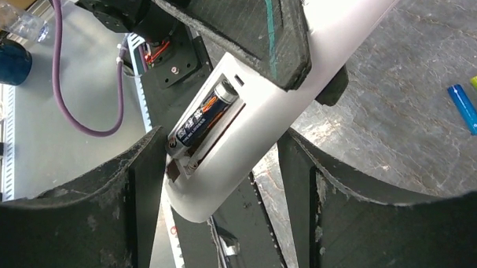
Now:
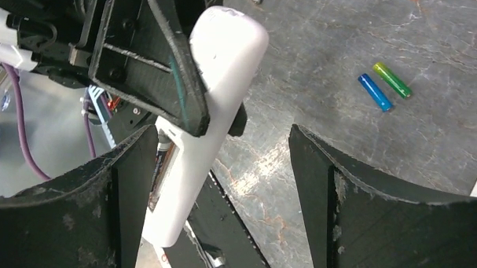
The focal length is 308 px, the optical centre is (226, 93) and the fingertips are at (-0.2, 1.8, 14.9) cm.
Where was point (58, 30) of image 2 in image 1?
out of view
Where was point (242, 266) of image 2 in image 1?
[257, 263]
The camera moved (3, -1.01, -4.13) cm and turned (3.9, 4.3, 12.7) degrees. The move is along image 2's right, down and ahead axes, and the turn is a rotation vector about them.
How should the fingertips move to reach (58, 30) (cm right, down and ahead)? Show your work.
Match in image 1: out of view, so can't triangulate
Depth ≈ 26.7 cm
Right of the camera ≈ -14.7 cm
Down from the camera ≈ -5.6 cm
Offset = (right, down, depth) − fingertips = (-14.7, -5.6, 26.7) − (-0.2, 1.8, 14.9) = (-14.5, -7.4, 11.8) cm
Between the fingers? no
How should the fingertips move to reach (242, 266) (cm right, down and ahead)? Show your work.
Match in image 1: (257, 263)
Lens distortion: small
Without the rotation = (257, 263) rotated by (-3.9, -4.3, -12.7) degrees = (275, 281)
Disparity in x = 275 − 242 = 33 px
Pixels from centre = 275 − 226 = 49 px
Depth = (focal length × move right − pixels from centre × move ahead) / disparity = (308 × 3 − 49 × (-4.13)) / 33 = (924 − (-202.37)) / 33 = 1126.37 / 33 = 34.1 cm
Right of the camera ≈ 1.8 cm
Down from the camera ≈ 19.3 cm
Offset = (right, down, depth) − fingertips = (1.8, 19.3, 34.1) − (-0.2, 1.8, 14.9) = (2.0, 17.5, 19.2) cm
Between the fingers? no
